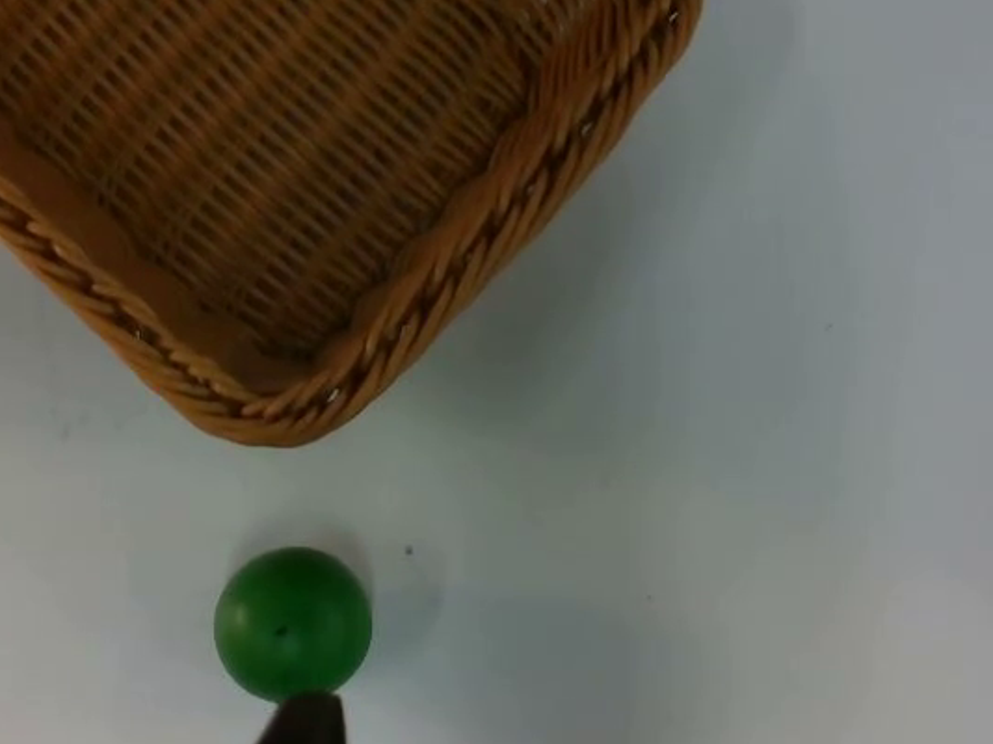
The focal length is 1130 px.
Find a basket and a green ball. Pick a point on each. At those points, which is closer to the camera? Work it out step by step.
Basket: at (268, 181), depth: about 34.4 cm
Green ball: at (292, 612), depth: about 29.9 cm
Comparison: 29.9 < 34.4
Closer: green ball
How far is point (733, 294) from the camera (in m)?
0.35
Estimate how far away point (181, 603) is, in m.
0.34
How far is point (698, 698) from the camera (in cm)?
33.3
